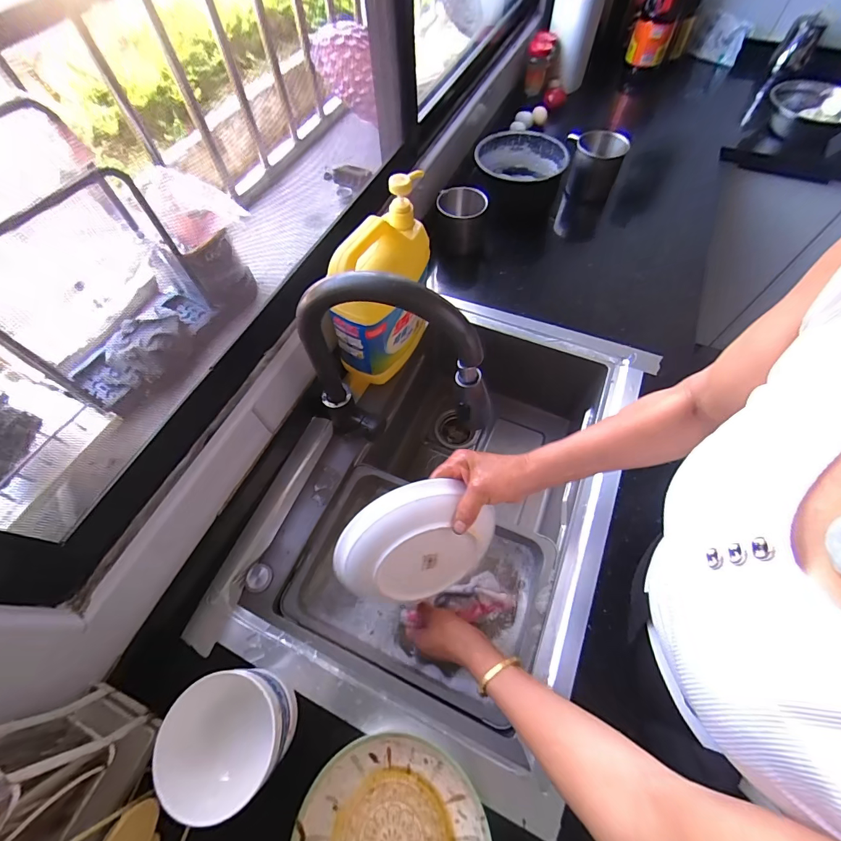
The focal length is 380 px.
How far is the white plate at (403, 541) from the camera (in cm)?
44.7
